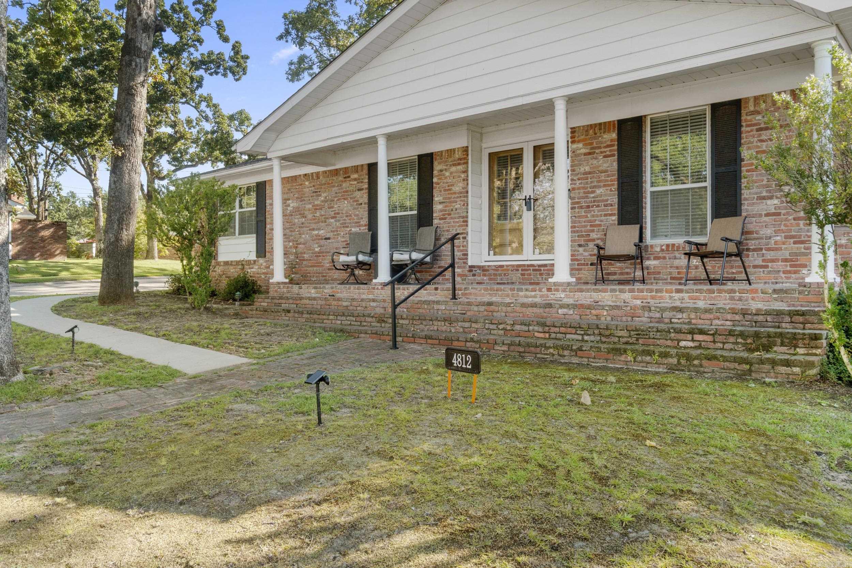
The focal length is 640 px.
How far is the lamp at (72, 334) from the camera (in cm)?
745.0
